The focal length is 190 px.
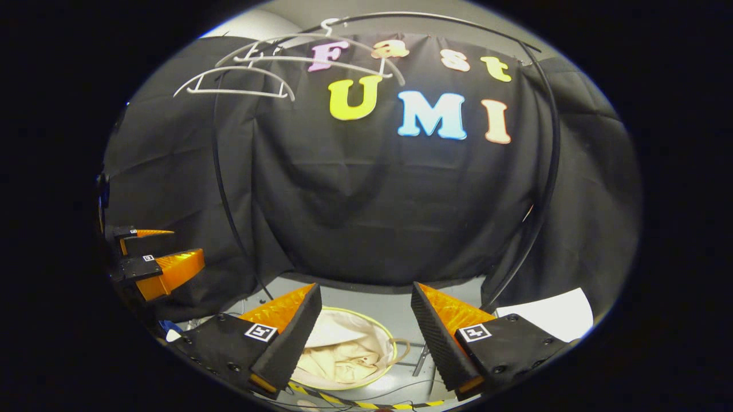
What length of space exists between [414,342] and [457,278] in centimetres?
60.5

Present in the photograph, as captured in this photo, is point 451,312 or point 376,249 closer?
point 451,312

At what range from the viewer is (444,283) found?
109.5 centimetres

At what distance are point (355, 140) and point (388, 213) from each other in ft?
1.459

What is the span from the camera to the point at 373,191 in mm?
897

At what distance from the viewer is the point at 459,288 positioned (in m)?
1.058

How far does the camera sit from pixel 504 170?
2.442 ft

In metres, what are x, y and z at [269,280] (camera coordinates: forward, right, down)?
(1.097, -0.718, 0.580)

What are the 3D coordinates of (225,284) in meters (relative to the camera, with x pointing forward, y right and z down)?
(0.780, -0.890, 0.529)

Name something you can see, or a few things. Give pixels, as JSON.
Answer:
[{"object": "laundry hamper", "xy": [395, 349]}, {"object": "bare white hangers", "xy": [235, 83]}]

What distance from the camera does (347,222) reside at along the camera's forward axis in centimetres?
96.0

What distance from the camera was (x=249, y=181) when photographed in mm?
932

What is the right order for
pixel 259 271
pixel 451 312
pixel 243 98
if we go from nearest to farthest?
pixel 451 312, pixel 243 98, pixel 259 271

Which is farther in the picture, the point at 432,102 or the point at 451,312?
the point at 432,102

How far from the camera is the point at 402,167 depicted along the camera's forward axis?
848mm

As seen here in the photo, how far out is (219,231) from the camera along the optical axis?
2.396ft

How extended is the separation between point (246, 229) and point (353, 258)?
0.697m

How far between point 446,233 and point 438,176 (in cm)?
35.2
